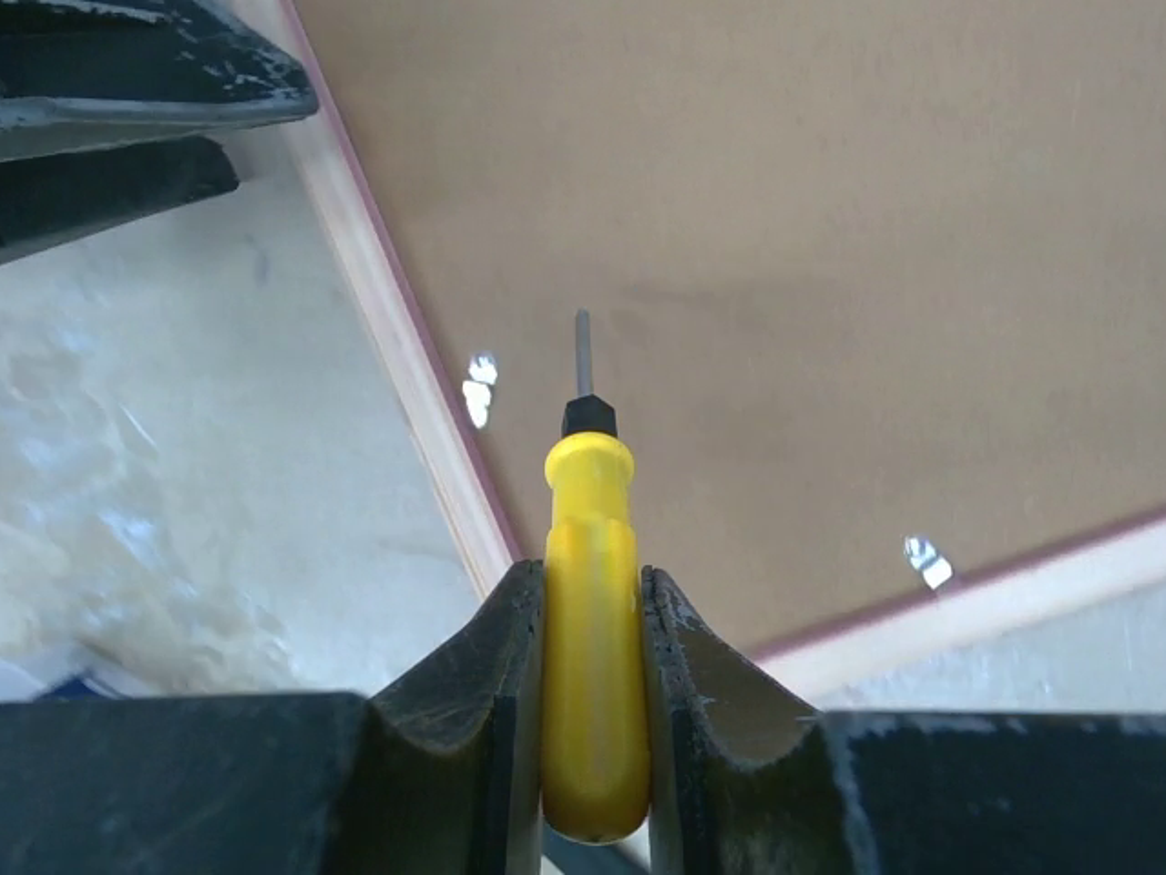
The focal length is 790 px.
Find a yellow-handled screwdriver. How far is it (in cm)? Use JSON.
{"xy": [596, 773], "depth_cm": 10.5}
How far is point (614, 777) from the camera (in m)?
0.105
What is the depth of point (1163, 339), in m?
0.219
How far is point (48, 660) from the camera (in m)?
0.281
